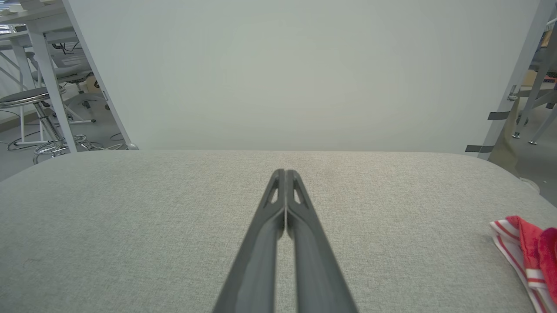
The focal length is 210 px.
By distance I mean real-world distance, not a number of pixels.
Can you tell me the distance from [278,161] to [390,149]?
38.6cm

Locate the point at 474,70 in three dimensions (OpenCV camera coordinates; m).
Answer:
(0.450, -0.197, 0.470)

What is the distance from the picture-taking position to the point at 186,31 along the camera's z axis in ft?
1.888

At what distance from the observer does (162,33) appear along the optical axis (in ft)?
1.943

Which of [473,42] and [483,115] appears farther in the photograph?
[483,115]

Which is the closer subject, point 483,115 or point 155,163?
point 155,163

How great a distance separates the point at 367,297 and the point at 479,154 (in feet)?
2.008

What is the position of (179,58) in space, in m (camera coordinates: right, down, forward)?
(-0.289, -0.289, 0.621)

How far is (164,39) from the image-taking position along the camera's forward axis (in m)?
0.601

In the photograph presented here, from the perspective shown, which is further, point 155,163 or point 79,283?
point 155,163

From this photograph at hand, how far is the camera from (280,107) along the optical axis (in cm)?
63.0

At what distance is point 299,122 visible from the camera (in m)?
0.642

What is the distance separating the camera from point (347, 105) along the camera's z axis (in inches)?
22.87

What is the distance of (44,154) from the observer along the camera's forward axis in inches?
52.87

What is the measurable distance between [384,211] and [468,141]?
0.471 meters

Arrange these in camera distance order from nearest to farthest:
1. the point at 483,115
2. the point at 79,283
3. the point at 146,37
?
the point at 79,283, the point at 483,115, the point at 146,37

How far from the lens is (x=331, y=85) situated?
1.849 feet

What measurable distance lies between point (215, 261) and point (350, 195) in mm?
199

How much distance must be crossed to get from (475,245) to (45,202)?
0.635 metres

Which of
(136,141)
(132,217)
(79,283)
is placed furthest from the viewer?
(136,141)

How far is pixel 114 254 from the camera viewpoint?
24.8 cm

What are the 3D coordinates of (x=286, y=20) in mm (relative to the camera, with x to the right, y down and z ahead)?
(20, -327, 507)

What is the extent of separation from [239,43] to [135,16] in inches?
12.60
